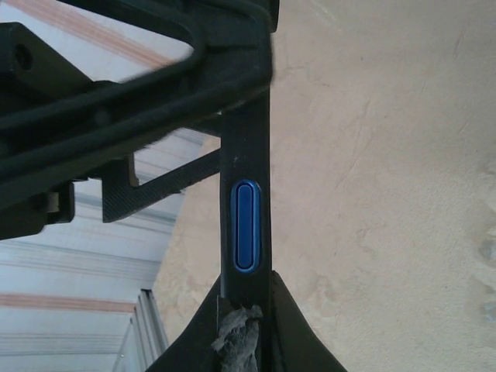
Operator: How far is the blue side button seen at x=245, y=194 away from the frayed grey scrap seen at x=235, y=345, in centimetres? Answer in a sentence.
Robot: Between the blue side button seen at x=245, y=194 and the frayed grey scrap seen at x=235, y=345, the distance is 3.3 centimetres.
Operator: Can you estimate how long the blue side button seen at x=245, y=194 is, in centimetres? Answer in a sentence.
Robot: The longest visible dimension of the blue side button seen at x=245, y=194 is 2.2 centimetres.
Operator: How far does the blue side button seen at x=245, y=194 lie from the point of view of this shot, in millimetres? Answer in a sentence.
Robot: The estimated depth of the blue side button seen at x=245, y=194 from the camera is 74 millimetres.
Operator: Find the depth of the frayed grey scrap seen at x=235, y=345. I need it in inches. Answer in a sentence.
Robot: In this image, the depth of the frayed grey scrap seen at x=235, y=345 is roughly 2.6 inches.
